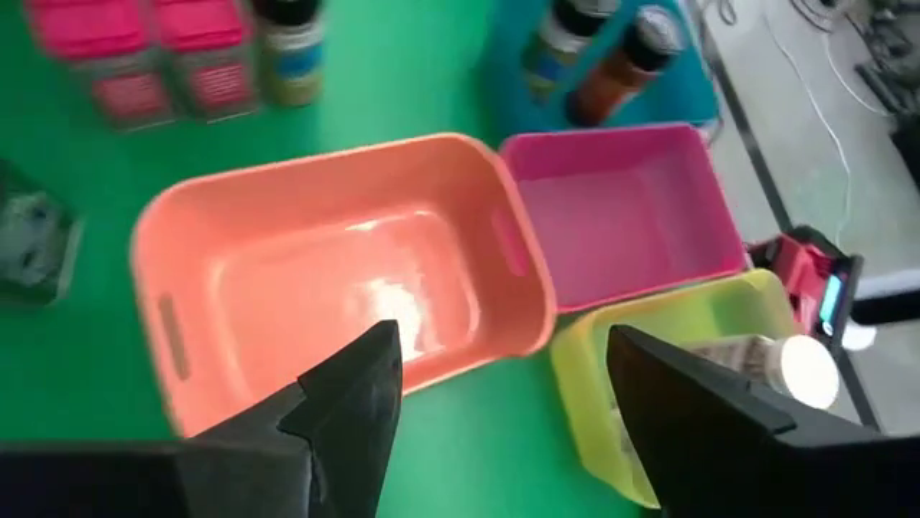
Relative to my fingers, the salmon bin at pixel (331, 288) is on my left.
Compared with the jaws, the white-capped bottle at pixel (784, 367) is off to the right.
In the pointing direction, the distance still to close between the jaws and the salmon bin at pixel (331, 288) is 7.9 inches.
The axial distance from the jaws to the white-capped bottle at pixel (784, 367) is 5.9 inches.
